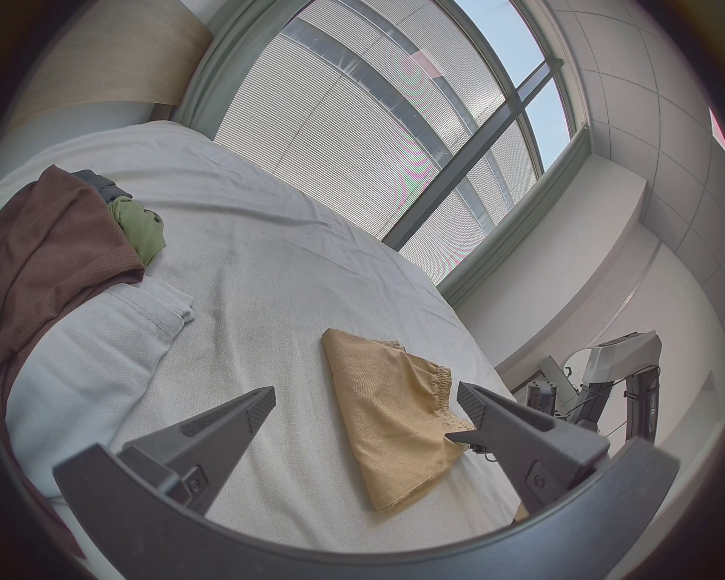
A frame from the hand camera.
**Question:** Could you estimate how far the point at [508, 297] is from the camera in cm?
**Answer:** approximately 167.5 centimetres

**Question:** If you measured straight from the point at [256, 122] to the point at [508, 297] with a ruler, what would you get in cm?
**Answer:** approximately 241.2 centimetres

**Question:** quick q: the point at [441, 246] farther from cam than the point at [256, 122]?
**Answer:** yes

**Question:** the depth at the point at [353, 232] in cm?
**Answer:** approximately 97.7 centimetres

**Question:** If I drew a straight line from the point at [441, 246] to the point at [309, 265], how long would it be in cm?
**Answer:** approximately 144.5 centimetres

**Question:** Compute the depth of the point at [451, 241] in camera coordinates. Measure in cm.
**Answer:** approximately 160.3 centimetres

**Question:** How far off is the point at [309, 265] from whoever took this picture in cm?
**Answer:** approximately 45.3 centimetres

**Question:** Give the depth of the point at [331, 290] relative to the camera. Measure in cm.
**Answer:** approximately 43.7 centimetres

